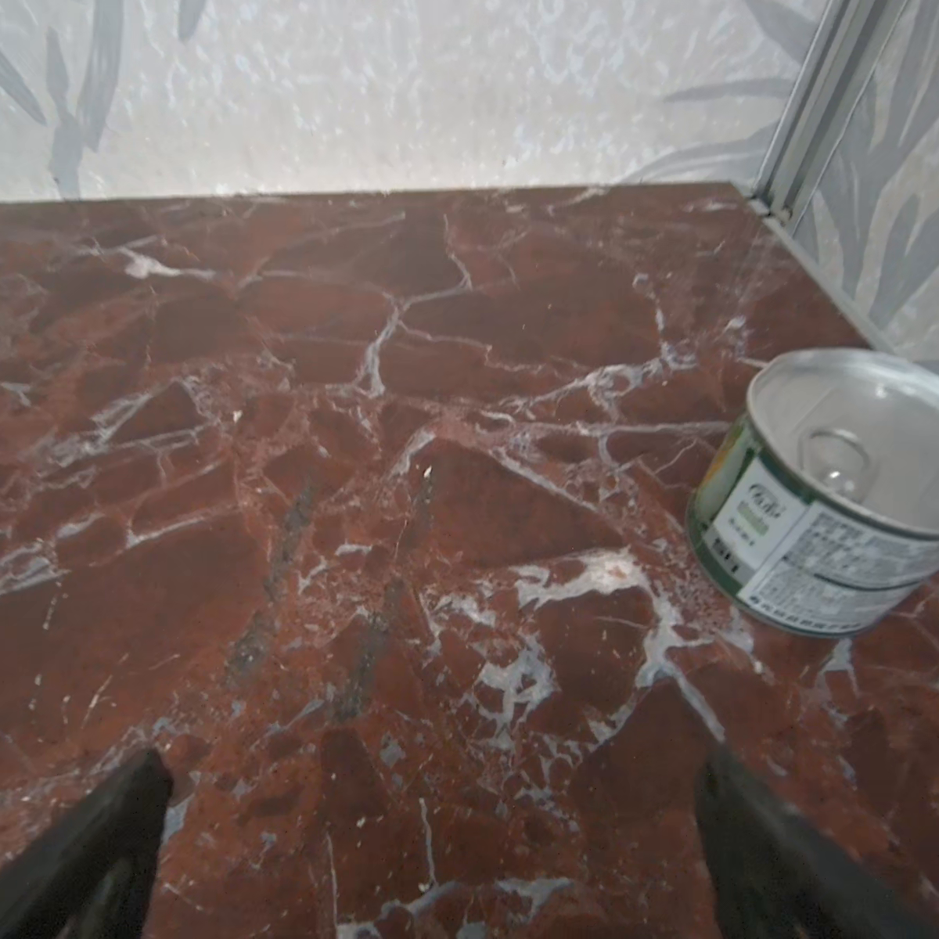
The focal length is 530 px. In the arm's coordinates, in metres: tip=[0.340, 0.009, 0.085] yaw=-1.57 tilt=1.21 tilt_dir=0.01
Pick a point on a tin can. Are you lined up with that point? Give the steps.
Tin can: at (868, 467)
Going straight down, the gripper lands at: (425, 859)
Error right in the picture ≈ 0.136 m
Error up in the picture ≈ 0.081 m
Picture right, in the arm's axes = (cos(yaw), sin(yaw)) = (cos(-1.57), sin(-1.57)) = (0.001, -1.000)
Picture up, in the arm's axes = (-sin(yaw), cos(yaw)) = (1.000, 0.001)
Move = error right × picture right + error up × picture up = 0.136 × (0.001, -1.000) + 0.081 × (1.000, 0.001) = (0.081, -0.136) m
Goal = tip + move = (0.340, 0.009) + (0.081, -0.136) = (0.421, -0.127) m
Distance to move = √(0.081² + (-0.136)²) = 0.158 m
Lined up (within 0.02 m)? 0.158 ≥ 0.02, so no
